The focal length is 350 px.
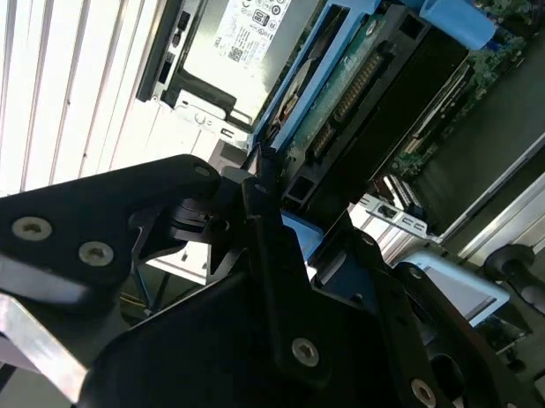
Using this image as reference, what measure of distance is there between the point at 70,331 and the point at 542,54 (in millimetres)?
495

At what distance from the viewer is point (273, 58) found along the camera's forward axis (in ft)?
0.954

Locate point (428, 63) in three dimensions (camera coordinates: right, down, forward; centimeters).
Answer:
(4.6, -4.2, 10.3)

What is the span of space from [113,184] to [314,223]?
0.237 feet

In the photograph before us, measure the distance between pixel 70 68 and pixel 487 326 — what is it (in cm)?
212.6

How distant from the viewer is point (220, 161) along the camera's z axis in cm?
48.4

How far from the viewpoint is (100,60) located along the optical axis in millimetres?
448

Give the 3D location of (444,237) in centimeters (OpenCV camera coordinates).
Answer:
(18.4, 3.6, 37.4)

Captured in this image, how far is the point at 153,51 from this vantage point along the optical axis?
27.6 centimetres

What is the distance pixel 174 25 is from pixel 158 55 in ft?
0.086

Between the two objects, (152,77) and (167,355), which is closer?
(167,355)

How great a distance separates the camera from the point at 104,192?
83mm

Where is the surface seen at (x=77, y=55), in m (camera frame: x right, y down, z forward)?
(-0.251, -0.192, 0.445)

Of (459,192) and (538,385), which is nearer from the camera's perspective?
(459,192)

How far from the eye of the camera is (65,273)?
0.062 m

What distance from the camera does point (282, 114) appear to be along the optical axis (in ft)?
0.573

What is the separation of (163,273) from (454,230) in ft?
5.100

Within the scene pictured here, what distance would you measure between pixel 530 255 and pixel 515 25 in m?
0.392

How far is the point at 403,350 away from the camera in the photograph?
0.078m

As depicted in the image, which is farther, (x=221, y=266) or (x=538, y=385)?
(x=538, y=385)

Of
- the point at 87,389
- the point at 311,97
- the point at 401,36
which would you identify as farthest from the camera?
the point at 311,97

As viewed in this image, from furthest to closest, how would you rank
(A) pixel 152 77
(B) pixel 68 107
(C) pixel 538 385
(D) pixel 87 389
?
(C) pixel 538 385
(B) pixel 68 107
(A) pixel 152 77
(D) pixel 87 389

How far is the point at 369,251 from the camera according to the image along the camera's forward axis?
0.397 feet
